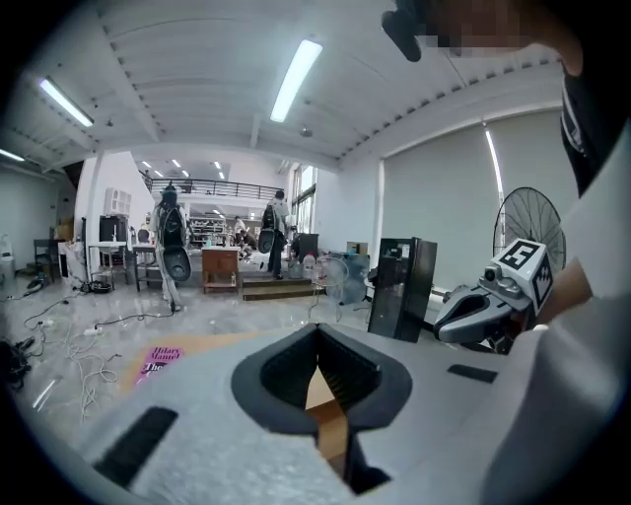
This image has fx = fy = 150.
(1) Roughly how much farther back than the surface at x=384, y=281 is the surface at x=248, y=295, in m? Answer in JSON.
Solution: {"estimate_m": 0.8}
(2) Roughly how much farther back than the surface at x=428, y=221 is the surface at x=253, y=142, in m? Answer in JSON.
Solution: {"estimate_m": 0.5}
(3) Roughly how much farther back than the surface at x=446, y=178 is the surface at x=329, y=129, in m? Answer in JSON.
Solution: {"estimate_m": 0.7}
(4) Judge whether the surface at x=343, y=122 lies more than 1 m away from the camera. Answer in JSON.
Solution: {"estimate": true}
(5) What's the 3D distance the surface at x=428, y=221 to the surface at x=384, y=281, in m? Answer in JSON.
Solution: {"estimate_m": 1.2}
